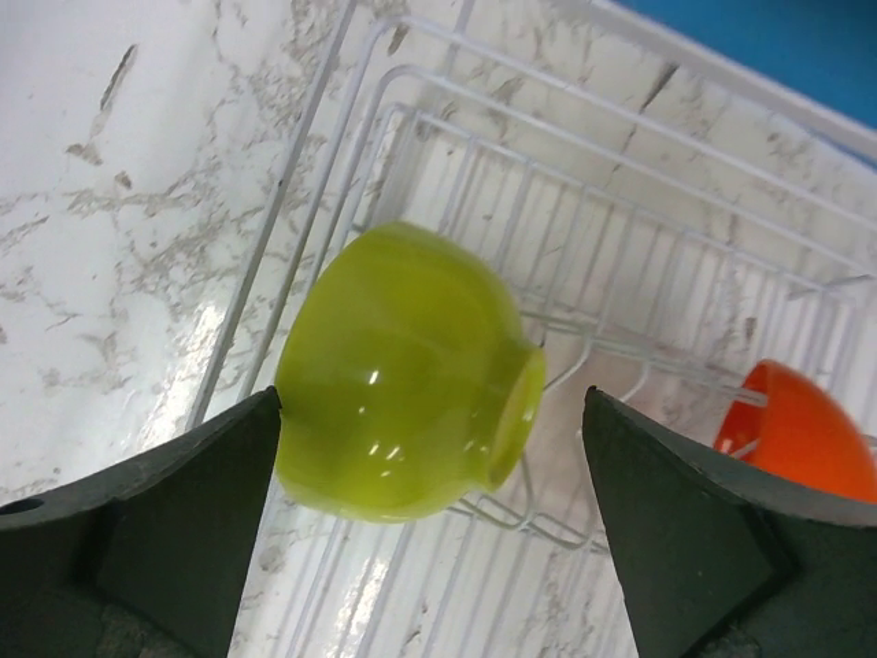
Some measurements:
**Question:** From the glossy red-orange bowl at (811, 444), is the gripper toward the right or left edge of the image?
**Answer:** Left.

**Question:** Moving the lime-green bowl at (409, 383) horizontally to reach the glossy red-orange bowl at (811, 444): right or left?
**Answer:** Right.

